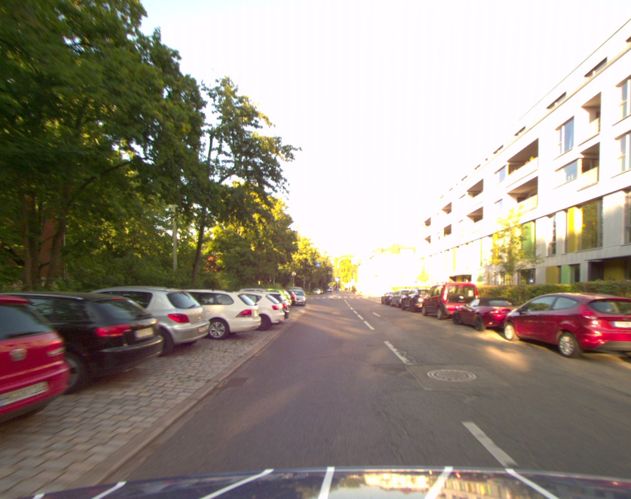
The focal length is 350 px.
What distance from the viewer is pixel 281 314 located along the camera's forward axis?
44.4ft

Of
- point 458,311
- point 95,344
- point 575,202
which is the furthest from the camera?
point 575,202

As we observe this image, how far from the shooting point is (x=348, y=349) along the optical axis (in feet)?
29.9

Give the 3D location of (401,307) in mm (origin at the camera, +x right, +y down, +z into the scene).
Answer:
(6402, 4353, 24988)

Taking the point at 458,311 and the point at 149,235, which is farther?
the point at 149,235

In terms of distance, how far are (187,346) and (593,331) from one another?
8.63m

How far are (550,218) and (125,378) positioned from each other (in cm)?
2826

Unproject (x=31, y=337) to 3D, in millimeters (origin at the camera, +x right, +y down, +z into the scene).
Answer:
(-3006, 954, 3757)

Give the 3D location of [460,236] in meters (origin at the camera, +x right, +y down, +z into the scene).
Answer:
(17.76, -1.46, 42.12)

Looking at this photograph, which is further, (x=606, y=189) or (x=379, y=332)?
(x=606, y=189)

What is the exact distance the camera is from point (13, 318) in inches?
150

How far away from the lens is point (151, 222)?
135 ft

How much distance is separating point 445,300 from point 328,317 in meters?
6.12

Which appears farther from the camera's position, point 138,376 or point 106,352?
point 138,376

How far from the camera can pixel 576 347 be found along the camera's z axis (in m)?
6.94

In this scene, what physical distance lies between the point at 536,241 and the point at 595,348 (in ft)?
75.3

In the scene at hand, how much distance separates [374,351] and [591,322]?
4.79m

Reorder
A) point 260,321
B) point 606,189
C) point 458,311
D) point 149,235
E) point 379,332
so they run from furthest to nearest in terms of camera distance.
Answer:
point 149,235, point 606,189, point 458,311, point 379,332, point 260,321

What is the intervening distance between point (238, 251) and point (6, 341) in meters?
27.3

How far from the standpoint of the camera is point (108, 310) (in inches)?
223

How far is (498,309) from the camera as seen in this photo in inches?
470

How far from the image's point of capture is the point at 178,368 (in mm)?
7208

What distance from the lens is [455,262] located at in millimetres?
43436
